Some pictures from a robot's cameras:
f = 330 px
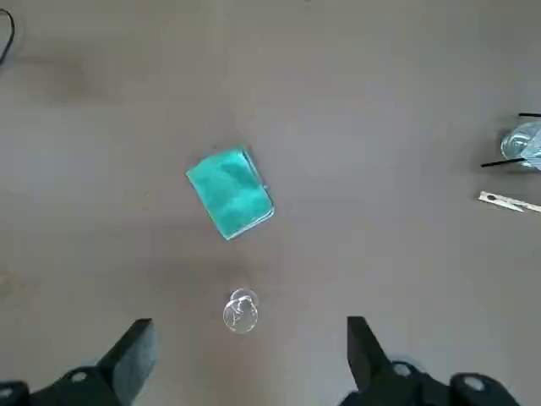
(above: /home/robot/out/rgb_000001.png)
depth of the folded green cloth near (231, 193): 60 centimeters
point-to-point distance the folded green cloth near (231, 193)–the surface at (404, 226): 33 centimeters
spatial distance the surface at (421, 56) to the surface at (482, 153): 21 centimeters
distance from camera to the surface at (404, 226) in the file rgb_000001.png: 62 centimeters
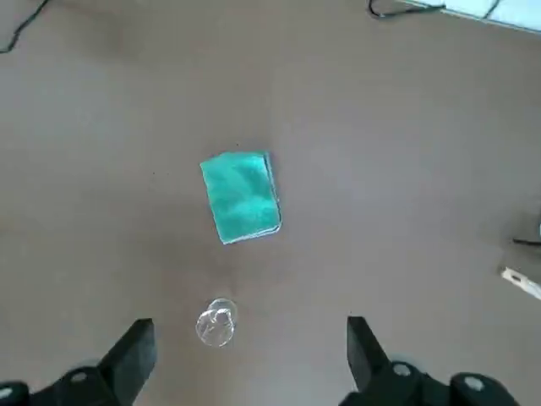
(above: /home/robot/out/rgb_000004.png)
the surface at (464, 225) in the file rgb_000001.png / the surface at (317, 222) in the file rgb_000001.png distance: 28 centimeters
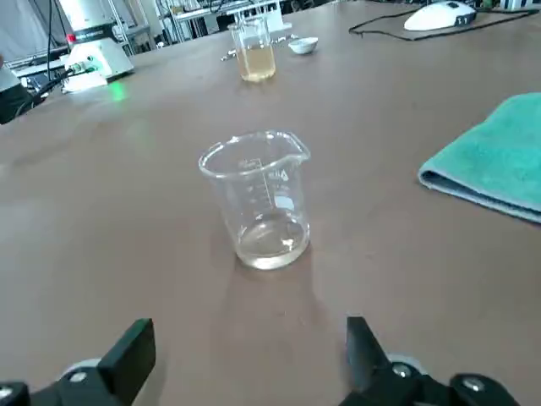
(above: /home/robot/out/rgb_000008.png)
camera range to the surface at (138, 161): 41 centimeters
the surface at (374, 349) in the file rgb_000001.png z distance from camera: 17 centimeters
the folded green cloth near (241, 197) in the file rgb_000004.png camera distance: 56 centimeters
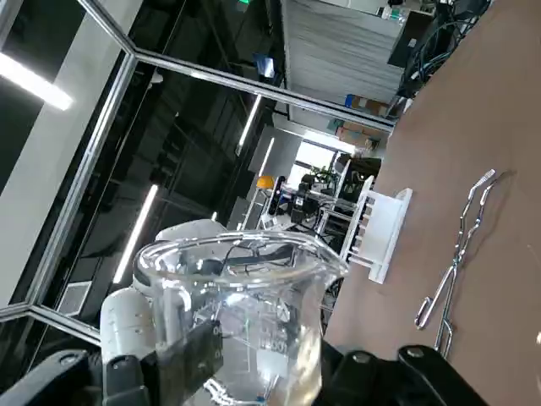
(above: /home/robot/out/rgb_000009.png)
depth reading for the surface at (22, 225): 239 centimeters
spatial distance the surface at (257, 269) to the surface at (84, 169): 140 centimeters
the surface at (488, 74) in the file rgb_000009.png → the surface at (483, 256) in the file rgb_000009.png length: 33 centimeters
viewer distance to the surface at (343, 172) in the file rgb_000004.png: 56 centimeters
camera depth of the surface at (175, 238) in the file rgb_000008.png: 26 centimeters
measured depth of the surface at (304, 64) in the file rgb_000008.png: 66 centimeters
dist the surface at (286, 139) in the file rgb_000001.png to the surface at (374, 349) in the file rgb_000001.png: 48 centimeters
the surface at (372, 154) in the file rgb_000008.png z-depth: 31 centimeters
